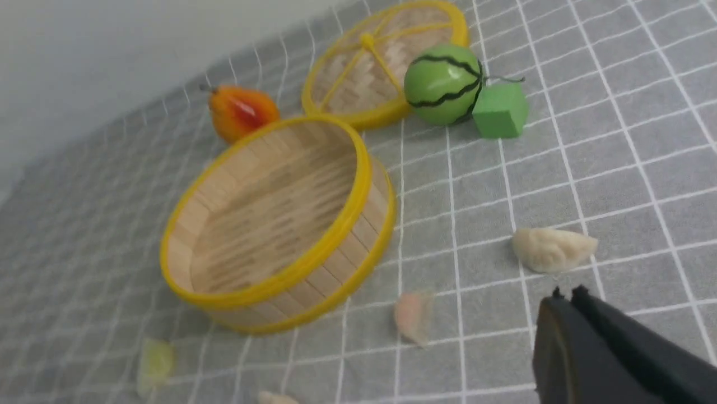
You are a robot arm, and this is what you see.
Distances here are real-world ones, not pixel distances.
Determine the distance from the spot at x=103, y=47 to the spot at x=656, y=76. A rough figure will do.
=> 77 centimetres
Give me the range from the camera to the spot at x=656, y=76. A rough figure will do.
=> 42 centimetres
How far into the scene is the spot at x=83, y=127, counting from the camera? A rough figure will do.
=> 92 centimetres
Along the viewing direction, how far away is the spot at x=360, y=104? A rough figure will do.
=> 57 centimetres
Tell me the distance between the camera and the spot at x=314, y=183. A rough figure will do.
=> 51 centimetres
